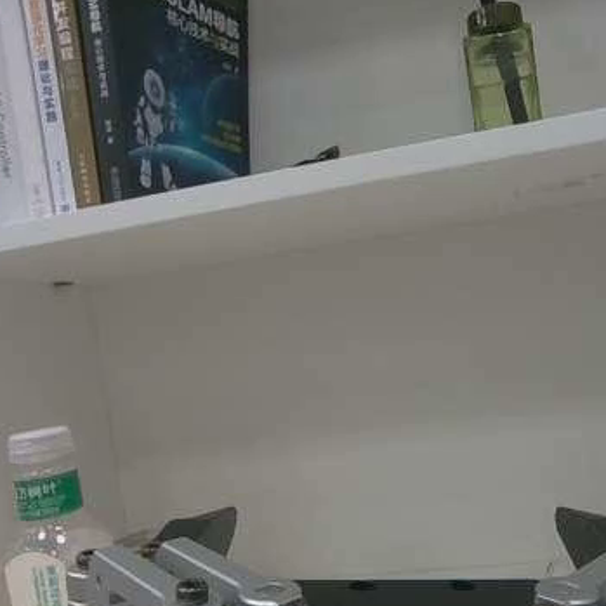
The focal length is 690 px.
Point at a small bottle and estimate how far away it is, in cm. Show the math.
Location: (500, 54)
Endpoints: (468, 68), (534, 60)
Apparent size = √((534 - 468)² + (68 - 60)²) = 66 px
Physical size ≈ 4.5 cm
Depth = focal length · physical size / apparent size = 690 · 4.5 / 66 = 47.0 cm
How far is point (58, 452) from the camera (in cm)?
45.6
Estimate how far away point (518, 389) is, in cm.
63.3
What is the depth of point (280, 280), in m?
0.665
